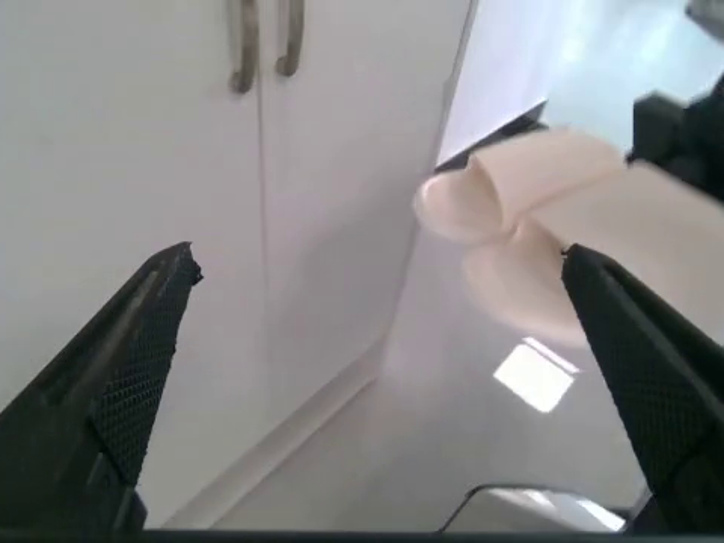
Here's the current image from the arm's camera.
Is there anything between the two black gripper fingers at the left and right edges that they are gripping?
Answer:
No, they look open and empty
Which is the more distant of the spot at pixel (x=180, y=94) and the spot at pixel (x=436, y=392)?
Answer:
spot at pixel (x=436, y=392)
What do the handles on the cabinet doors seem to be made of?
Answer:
Metal
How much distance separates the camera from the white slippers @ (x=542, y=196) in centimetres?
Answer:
22.5
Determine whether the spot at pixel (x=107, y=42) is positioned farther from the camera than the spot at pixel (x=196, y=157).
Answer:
no
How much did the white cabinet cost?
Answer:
I can't tell the cabinet's price from this photo.
